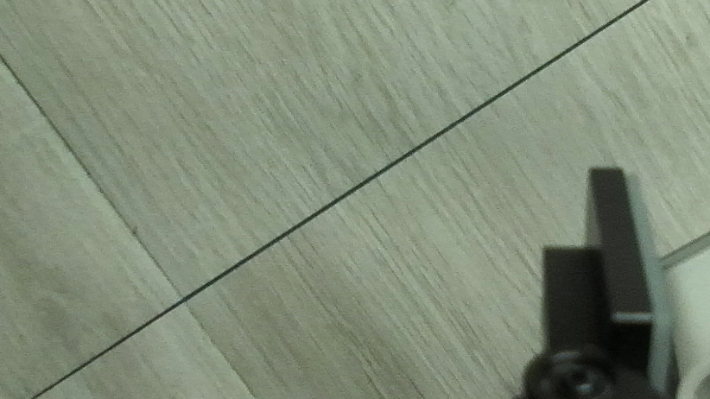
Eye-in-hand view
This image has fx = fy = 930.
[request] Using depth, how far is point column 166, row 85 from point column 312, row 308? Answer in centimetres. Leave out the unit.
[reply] 9.2
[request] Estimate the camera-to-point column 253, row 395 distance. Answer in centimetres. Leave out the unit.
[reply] 35.6
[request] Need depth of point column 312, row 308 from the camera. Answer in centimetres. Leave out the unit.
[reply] 34.1
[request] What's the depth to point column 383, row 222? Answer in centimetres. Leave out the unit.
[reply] 32.7
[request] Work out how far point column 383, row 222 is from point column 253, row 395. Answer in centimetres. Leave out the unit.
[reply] 8.5
